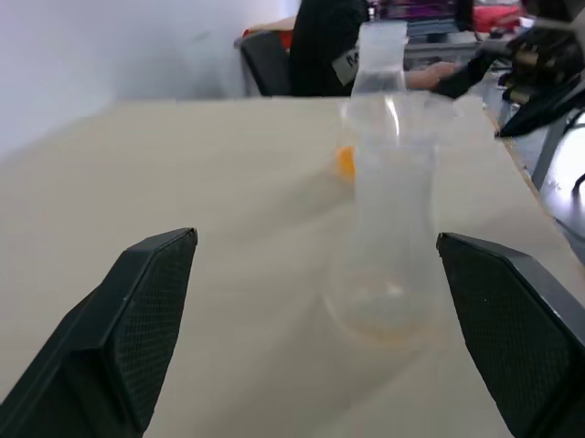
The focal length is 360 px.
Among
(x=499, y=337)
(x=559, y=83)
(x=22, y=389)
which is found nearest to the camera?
(x=22, y=389)

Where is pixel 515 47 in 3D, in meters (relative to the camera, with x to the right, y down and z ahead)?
(0.175, -0.136, 0.279)

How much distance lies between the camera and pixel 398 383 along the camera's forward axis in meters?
0.195

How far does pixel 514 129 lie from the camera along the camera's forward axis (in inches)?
11.12

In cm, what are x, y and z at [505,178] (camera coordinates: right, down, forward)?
(23.0, -4.6, 38.4)

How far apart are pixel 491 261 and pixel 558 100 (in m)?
0.247

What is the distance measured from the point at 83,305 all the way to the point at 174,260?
24 millimetres

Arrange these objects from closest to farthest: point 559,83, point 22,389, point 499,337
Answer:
point 22,389
point 499,337
point 559,83

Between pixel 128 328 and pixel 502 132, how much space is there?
1.016 ft

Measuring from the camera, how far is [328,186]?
1.280 ft

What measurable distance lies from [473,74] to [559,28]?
0.074 m

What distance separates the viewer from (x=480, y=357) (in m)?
0.080

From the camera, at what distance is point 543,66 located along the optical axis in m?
0.260

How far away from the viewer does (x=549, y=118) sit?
0.845 ft

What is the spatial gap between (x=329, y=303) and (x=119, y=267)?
0.192 meters

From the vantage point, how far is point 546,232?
1.009 feet

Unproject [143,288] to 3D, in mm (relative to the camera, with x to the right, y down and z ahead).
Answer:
(-28, 13, 67)

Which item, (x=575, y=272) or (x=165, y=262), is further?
(x=575, y=272)

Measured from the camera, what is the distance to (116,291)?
0.210 feet

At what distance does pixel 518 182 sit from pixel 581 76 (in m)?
0.145

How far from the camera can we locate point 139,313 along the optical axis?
0.216 feet
